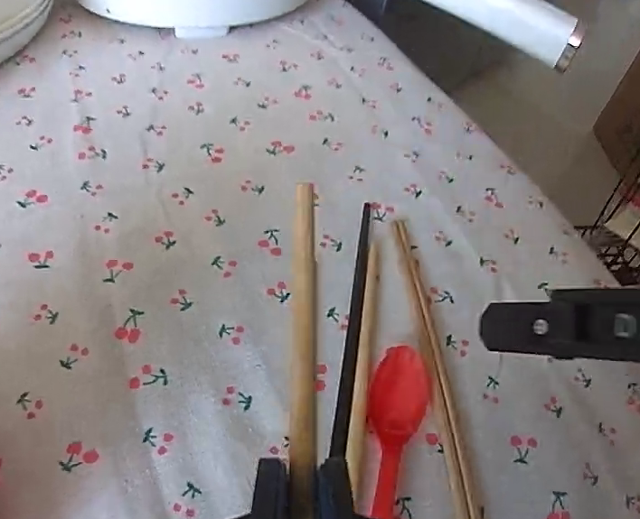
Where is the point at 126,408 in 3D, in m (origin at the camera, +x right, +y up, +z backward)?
(-0.082, -0.061, -0.217)

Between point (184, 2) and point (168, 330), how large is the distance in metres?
0.258

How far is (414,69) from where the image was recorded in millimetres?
428

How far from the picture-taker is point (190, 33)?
0.402 meters

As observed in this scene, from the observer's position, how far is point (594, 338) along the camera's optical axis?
143mm

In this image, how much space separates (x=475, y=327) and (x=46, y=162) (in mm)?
258

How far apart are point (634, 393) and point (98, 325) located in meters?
0.278

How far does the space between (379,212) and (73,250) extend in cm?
16.8

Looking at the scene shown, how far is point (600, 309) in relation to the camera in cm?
14.2

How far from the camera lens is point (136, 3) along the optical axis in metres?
0.368

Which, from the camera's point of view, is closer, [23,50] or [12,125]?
[12,125]

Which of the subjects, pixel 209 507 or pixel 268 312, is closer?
pixel 209 507

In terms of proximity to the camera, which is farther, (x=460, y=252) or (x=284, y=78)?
(x=284, y=78)

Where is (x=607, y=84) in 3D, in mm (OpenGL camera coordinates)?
(741, 477, -1264)

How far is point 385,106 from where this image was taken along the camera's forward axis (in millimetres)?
387

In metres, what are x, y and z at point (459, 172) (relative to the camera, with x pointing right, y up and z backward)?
(0.091, 0.058, -0.355)

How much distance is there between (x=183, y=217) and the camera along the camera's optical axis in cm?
28.9

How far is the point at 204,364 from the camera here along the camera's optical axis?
0.238 metres

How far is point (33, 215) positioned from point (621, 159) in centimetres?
104.0

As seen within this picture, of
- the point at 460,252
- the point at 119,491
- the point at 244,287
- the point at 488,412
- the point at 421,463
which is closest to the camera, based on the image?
the point at 119,491

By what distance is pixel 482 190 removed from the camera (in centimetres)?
34.7

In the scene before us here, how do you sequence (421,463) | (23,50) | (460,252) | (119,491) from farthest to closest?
(23,50), (460,252), (421,463), (119,491)

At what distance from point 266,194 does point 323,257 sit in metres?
0.053
